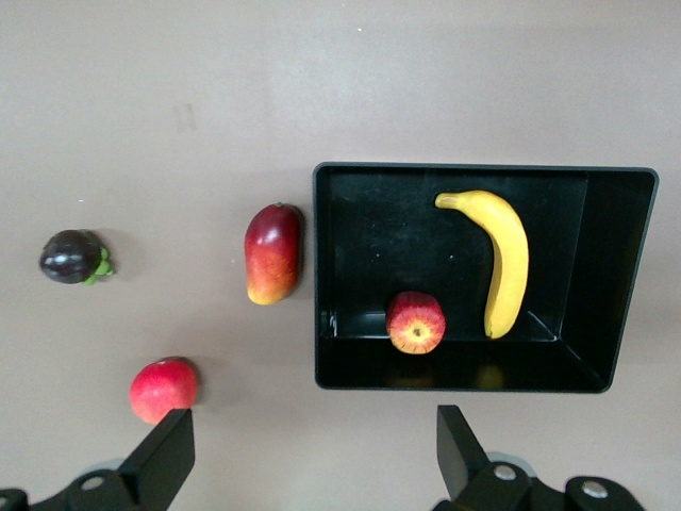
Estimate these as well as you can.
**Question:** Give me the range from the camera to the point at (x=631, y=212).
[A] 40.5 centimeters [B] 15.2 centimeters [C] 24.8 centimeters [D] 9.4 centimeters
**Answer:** A

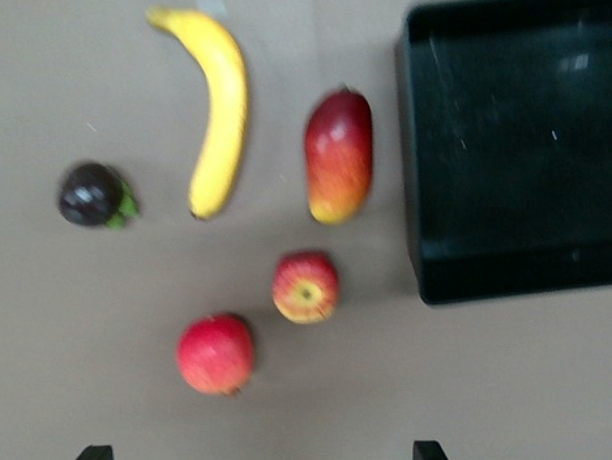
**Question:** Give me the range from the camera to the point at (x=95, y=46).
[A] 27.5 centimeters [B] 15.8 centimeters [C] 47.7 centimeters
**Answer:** C

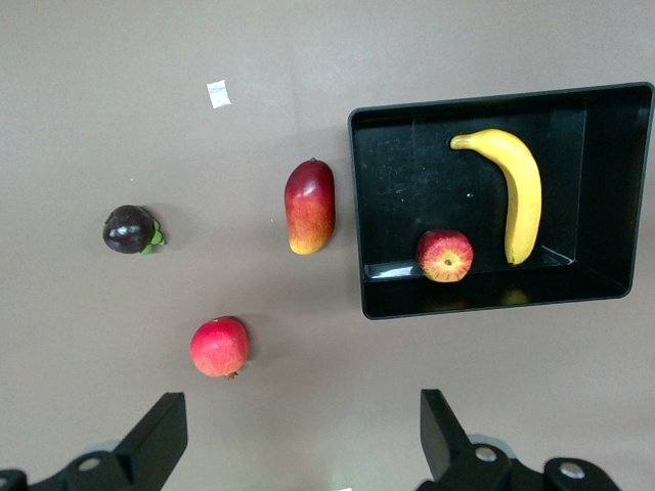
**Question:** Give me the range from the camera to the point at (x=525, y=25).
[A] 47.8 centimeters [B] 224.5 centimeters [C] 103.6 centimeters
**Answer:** A

